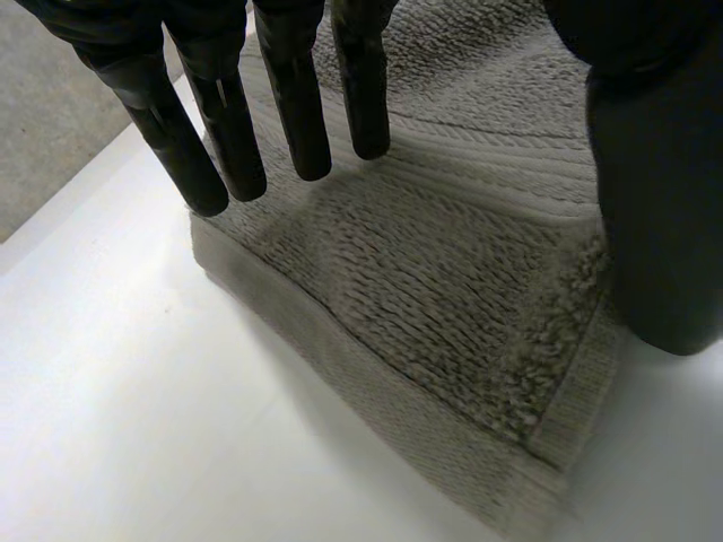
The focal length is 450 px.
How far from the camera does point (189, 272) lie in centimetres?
21.6

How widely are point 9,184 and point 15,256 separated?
131 mm

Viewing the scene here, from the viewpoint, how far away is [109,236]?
31.4 cm

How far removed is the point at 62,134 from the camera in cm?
52.5

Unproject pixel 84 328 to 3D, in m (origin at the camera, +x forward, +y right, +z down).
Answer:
(0.245, -0.155, 0.030)

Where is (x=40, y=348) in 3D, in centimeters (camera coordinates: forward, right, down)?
(26.4, -19.4, 4.4)

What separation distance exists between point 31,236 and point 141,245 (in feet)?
0.940

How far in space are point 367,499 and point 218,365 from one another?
0.079 meters

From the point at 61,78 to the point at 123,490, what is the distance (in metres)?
0.530

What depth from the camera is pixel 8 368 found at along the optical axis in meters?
0.273

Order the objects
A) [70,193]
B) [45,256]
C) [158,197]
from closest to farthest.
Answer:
[158,197]
[45,256]
[70,193]

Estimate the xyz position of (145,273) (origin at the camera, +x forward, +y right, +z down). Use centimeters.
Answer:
(24.3, -11.9, -0.1)

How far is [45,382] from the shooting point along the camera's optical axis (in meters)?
0.233

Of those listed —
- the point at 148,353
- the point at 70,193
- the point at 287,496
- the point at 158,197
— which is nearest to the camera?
the point at 287,496

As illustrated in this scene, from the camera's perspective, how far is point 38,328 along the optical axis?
28.5 centimetres

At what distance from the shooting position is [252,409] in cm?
15.1

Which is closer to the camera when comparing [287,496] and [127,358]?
[287,496]

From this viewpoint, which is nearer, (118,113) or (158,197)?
(158,197)

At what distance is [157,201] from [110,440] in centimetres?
17.7

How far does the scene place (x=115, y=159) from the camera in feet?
1.500

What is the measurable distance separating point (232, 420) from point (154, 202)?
0.207 m

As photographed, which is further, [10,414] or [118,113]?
[118,113]

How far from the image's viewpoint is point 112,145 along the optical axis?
0.532 m
